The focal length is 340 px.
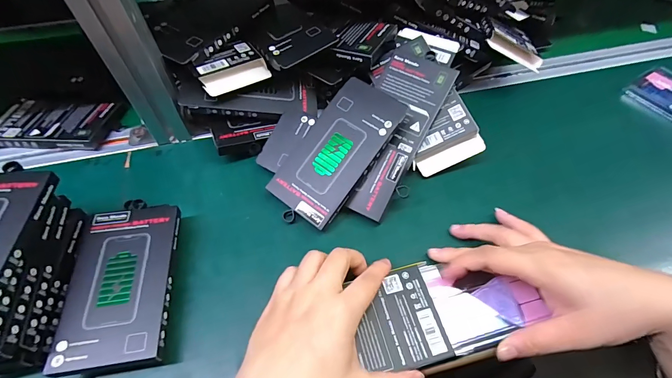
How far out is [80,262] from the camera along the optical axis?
294 millimetres

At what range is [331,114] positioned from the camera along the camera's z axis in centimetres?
36.1

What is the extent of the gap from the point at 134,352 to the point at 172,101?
24.5 cm

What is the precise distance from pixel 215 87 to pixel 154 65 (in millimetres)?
60

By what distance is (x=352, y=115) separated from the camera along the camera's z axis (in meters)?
0.35

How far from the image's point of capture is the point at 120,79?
0.33 metres

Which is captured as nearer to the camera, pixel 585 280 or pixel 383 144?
pixel 585 280

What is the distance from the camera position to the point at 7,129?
405 mm

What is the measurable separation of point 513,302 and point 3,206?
418 millimetres

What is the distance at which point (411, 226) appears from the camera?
35.4cm

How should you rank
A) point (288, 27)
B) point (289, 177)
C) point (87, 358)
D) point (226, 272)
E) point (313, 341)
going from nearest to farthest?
point (313, 341), point (87, 358), point (226, 272), point (289, 177), point (288, 27)

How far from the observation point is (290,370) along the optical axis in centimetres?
21.8

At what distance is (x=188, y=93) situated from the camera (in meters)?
0.38

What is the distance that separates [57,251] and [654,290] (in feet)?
1.54

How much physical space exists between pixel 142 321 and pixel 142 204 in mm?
116

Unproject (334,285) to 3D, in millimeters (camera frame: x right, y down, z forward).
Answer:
(-1, 74, 264)

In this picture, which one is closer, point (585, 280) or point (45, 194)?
point (585, 280)

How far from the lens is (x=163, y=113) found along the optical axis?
0.38m

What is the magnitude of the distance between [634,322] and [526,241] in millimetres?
91

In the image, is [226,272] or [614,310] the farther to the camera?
[226,272]

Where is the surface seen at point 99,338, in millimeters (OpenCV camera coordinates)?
(-179, 112, 261)

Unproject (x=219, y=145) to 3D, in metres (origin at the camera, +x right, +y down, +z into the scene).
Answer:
(-0.126, -0.048, 0.368)

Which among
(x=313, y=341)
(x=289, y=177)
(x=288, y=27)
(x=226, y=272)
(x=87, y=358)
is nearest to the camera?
(x=313, y=341)
